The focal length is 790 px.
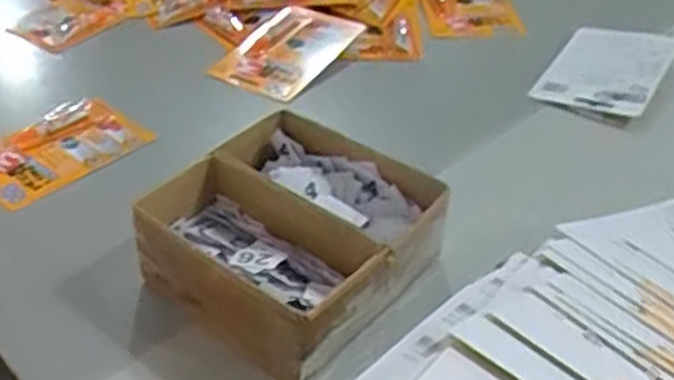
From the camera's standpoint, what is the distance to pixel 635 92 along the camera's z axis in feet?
2.622

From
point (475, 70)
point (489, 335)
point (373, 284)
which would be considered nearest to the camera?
point (489, 335)

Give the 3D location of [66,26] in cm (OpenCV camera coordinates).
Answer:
(-30.5, -18.5, 87.0)

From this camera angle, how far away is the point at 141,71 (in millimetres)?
941

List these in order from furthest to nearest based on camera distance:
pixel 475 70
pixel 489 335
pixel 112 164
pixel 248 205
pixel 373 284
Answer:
pixel 475 70 > pixel 112 164 > pixel 248 205 > pixel 373 284 > pixel 489 335

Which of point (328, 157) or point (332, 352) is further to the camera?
point (328, 157)

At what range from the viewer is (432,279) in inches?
24.12

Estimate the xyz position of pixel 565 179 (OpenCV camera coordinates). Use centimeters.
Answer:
(20.6, -0.9, 74.2)

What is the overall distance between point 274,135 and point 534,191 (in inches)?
9.67

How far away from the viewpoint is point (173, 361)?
0.545 m

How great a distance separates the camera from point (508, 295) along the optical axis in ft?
1.671

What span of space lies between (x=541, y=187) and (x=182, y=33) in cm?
44.3

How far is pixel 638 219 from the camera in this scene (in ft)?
2.071

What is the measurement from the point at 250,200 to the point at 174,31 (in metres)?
0.398

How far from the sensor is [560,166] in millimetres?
749

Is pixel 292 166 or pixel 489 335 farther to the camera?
pixel 292 166

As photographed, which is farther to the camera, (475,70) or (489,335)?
(475,70)

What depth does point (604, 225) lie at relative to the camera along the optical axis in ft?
2.023

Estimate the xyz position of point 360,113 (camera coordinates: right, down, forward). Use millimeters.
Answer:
(23, -77, 802)

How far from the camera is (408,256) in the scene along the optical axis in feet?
1.854

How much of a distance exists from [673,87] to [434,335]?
0.472 m

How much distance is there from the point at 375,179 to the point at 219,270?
165mm

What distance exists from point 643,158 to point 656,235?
16.6cm
